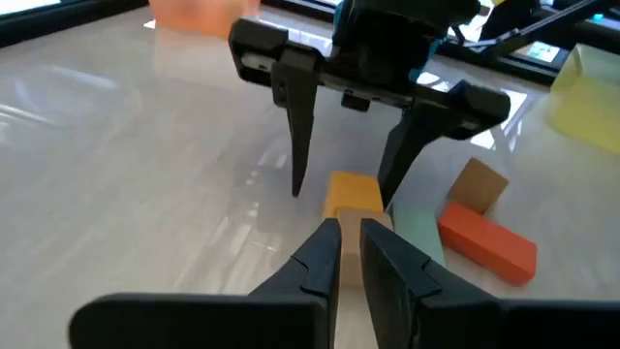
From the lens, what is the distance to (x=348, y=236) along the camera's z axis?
0.155 meters

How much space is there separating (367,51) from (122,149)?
0.178m

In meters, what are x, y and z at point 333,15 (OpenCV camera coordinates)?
(0.035, -0.271, 0.520)

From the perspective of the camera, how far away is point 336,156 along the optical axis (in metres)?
0.256

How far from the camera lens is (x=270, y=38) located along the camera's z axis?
0.606 feet

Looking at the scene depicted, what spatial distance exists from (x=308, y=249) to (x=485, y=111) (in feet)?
0.541

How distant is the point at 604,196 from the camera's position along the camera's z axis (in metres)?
0.287

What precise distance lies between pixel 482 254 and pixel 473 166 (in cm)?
5.9

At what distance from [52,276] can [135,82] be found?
0.196 metres

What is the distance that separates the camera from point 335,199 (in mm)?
172

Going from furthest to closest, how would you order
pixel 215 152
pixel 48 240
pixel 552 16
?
1. pixel 552 16
2. pixel 215 152
3. pixel 48 240

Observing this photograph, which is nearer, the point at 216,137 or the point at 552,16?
the point at 216,137

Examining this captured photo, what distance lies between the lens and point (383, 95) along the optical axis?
0.679 feet

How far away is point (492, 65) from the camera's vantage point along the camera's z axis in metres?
0.495

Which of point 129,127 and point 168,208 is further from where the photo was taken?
point 129,127

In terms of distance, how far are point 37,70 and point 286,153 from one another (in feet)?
0.762

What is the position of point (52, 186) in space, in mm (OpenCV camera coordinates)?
(-154, 5, 183)

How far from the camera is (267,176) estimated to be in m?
0.224

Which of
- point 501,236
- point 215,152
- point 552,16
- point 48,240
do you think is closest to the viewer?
point 48,240

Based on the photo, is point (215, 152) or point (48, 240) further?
point (215, 152)

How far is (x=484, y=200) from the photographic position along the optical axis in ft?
0.713

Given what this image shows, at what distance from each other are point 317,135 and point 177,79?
148 millimetres

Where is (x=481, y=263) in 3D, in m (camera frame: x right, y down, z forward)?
(0.106, 0.053, 0.195)
